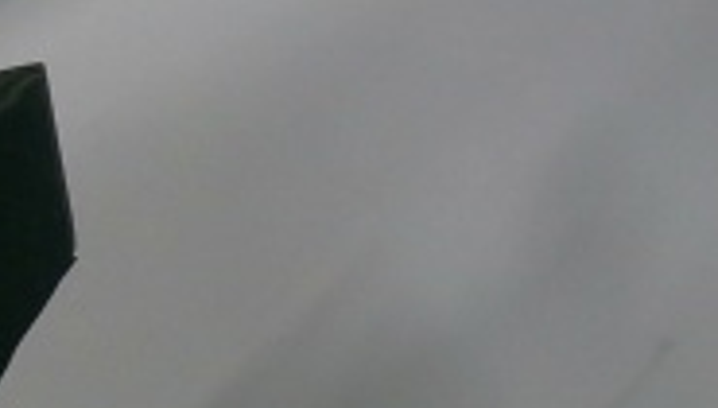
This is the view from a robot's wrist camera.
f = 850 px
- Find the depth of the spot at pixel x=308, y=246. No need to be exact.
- 15 centimetres
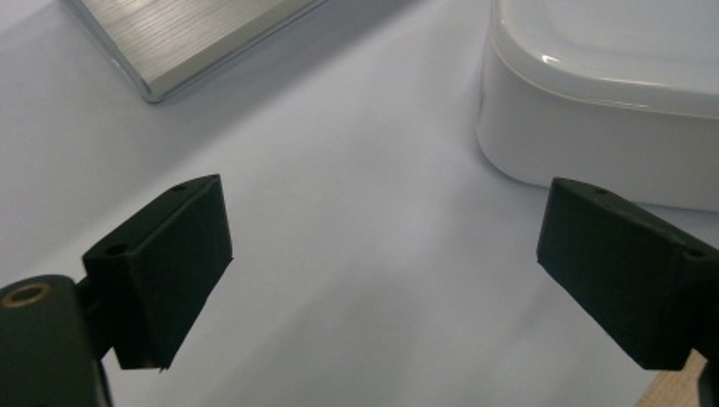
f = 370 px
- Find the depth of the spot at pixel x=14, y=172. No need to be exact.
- 19 centimetres
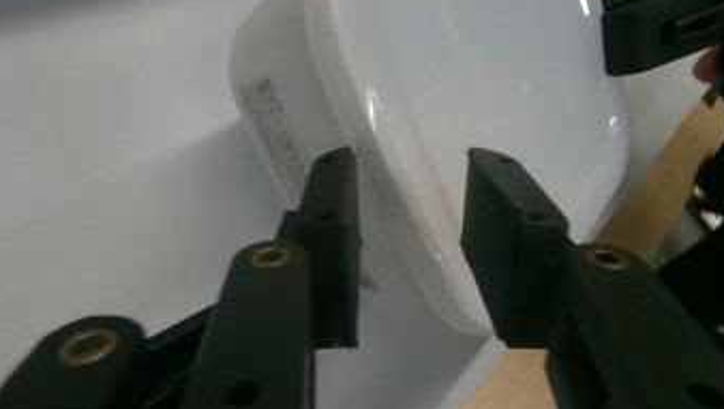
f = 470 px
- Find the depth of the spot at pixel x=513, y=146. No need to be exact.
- 15 centimetres
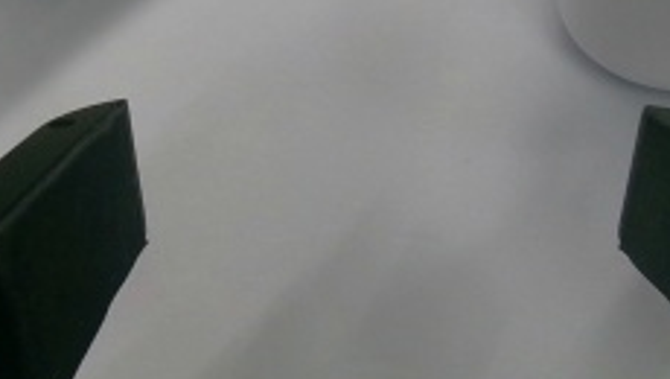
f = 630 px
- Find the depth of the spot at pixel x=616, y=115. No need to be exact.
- 14 centimetres
